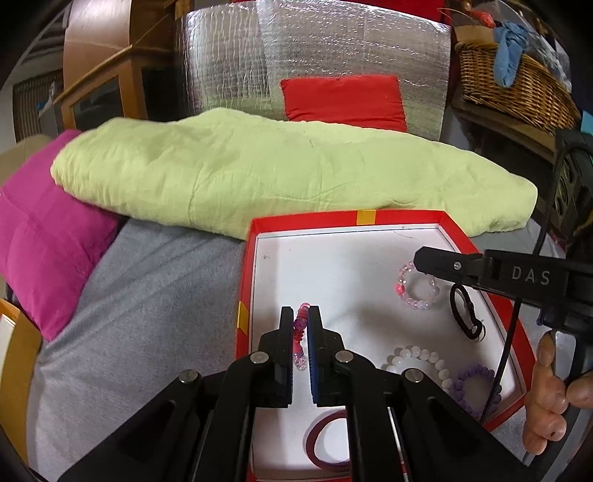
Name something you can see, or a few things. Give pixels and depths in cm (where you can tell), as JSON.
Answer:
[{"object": "red tray", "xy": [314, 220], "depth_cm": 26.9}, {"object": "silver foil panel", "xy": [314, 45]}, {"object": "wicker basket", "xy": [519, 82]}, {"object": "magenta pillow", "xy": [43, 240]}, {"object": "purple bead bracelet", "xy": [475, 385]}, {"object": "white bead bracelet", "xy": [419, 360]}]

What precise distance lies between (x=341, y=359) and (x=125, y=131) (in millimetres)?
387

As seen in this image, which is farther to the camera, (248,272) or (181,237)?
(181,237)

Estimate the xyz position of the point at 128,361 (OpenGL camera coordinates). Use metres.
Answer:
(-0.163, -0.104, -0.159)

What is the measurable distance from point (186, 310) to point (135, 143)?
0.229m

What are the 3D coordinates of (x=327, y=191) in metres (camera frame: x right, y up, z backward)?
(0.036, 0.074, -0.259)

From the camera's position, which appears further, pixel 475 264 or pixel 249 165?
pixel 249 165

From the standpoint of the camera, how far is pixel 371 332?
185 mm

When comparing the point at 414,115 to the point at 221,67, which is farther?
the point at 414,115

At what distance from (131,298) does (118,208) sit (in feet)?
0.394

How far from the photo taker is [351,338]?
182 millimetres

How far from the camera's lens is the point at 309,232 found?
0.912 feet

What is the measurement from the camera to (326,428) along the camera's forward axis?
0.425 feet

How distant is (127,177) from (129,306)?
15.2 centimetres

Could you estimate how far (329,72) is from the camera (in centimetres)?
59.6

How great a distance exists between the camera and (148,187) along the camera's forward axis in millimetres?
213

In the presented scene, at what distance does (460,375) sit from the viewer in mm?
137

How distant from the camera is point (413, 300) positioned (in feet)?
0.663
